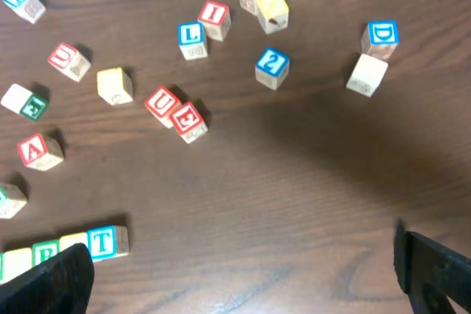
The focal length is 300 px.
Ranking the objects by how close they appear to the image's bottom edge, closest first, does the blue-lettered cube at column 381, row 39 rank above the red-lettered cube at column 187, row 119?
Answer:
No.
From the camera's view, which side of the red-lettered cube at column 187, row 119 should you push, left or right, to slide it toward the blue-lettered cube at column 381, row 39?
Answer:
Left.
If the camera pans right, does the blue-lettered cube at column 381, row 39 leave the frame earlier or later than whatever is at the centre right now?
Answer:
Later.
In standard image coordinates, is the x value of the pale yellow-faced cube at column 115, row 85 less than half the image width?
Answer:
Yes.
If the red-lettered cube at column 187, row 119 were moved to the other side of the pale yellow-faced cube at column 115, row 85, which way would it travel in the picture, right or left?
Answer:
Left.
